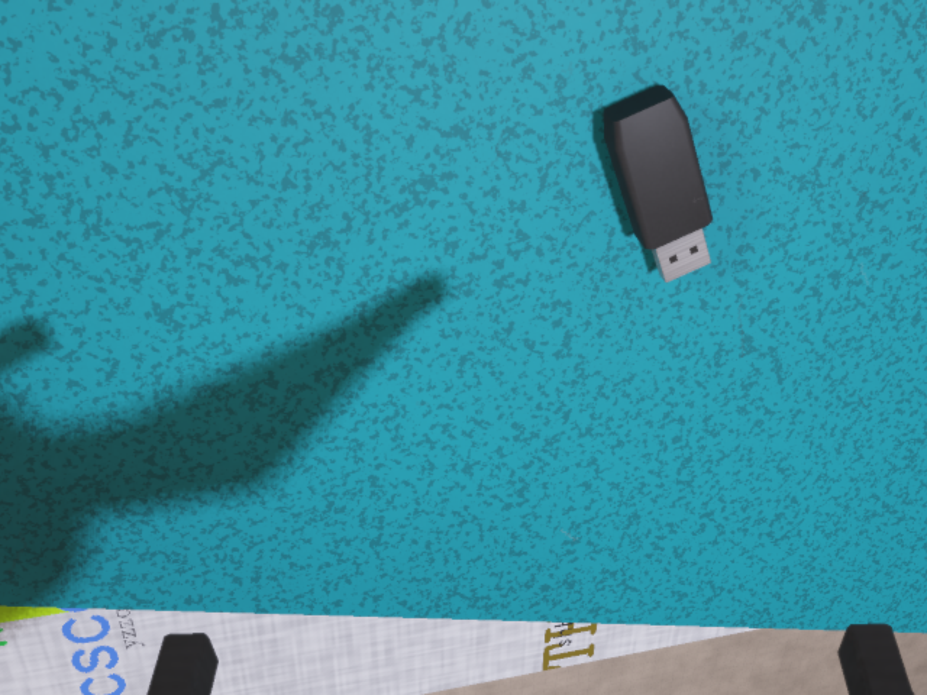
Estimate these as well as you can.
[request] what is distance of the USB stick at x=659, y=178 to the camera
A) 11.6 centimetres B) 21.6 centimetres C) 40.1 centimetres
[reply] B)
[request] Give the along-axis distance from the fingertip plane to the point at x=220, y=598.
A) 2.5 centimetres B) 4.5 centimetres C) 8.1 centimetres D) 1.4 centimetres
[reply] C)
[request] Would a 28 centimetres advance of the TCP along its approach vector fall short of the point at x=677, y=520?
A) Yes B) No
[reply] B)
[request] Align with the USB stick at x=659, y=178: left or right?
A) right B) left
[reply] A)
